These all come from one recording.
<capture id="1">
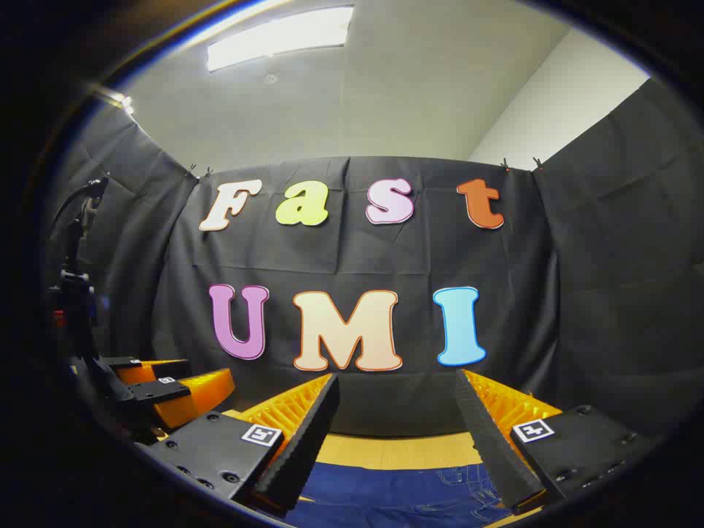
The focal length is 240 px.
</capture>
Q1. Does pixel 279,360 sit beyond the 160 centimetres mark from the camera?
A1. no

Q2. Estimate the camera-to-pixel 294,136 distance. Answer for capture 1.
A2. I'd estimate 202.8 centimetres.

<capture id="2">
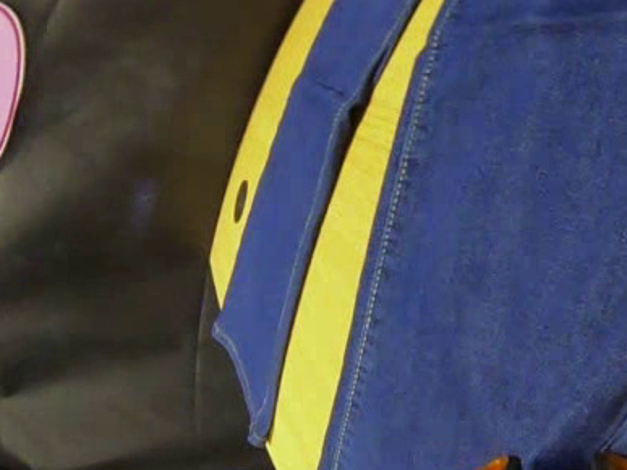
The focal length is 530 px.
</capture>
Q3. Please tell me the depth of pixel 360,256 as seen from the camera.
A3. I'd estimate 28.0 centimetres.

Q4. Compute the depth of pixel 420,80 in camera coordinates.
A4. Around 23.6 centimetres.

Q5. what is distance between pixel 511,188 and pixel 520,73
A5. That's roughly 5.2 centimetres.

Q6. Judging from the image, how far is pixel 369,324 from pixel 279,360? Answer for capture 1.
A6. The distance is about 34.1 centimetres.

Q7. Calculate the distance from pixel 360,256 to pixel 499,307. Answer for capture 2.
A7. ~12.7 centimetres

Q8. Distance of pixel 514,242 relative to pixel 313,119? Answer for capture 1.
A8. roughly 204.1 centimetres

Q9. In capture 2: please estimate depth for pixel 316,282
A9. Roughly 33.7 centimetres from the viewpoint.

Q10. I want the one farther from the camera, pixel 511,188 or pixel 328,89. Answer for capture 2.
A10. Pixel 328,89 is further away.

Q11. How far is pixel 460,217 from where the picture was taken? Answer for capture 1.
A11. About 81.1 centimetres.

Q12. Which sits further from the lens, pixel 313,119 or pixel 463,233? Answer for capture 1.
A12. The farther one is pixel 313,119.

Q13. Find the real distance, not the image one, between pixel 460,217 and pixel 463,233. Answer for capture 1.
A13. Estimated: 8.0 centimetres.

